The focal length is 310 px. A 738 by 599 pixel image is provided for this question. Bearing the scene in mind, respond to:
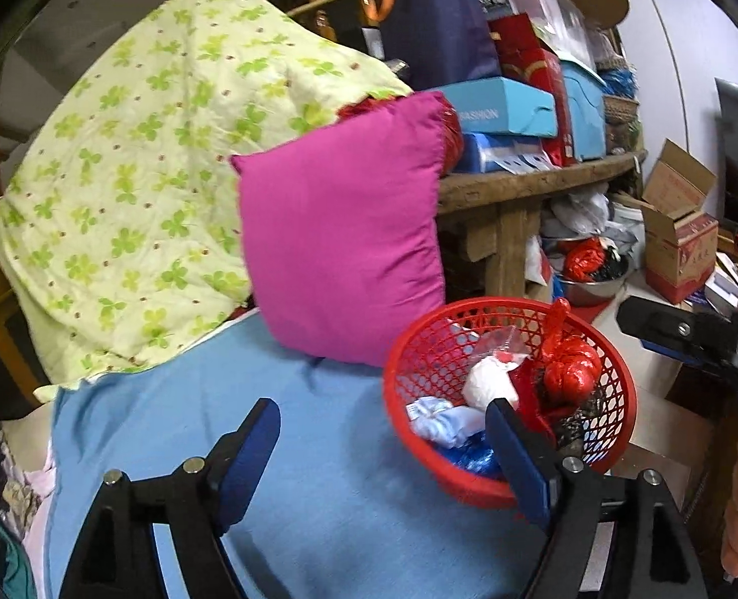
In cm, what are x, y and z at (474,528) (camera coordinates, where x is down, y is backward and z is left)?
(22.9, -23.3, -10.5)

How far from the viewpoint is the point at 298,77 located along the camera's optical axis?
527 millimetres

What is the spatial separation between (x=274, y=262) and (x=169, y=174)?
2.362 ft

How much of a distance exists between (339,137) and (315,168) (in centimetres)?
5.0

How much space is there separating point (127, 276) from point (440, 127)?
982 mm

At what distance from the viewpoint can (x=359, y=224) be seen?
345 mm

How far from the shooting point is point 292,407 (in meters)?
0.428

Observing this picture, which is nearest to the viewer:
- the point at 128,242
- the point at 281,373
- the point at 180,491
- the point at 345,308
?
the point at 180,491

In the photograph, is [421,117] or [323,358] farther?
[323,358]

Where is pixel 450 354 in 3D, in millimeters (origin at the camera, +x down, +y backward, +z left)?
(65, -353, -97)

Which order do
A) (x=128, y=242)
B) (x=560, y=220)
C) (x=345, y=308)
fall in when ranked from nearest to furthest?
(x=345, y=308) < (x=128, y=242) < (x=560, y=220)

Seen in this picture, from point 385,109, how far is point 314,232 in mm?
176

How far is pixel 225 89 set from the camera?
579mm

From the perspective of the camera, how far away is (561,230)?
100.2 cm

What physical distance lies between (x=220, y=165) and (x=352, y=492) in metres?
0.781

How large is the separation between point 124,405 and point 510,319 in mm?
805

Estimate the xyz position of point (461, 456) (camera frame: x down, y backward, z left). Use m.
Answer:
(0.132, -0.228, -0.078)

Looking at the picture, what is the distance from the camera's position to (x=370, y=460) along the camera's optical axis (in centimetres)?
33.5

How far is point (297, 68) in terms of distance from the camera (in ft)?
1.730

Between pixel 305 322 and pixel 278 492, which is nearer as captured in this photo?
pixel 278 492

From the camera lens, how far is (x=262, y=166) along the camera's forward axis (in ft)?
1.410

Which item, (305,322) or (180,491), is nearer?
(180,491)

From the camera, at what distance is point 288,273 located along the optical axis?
16.78 inches
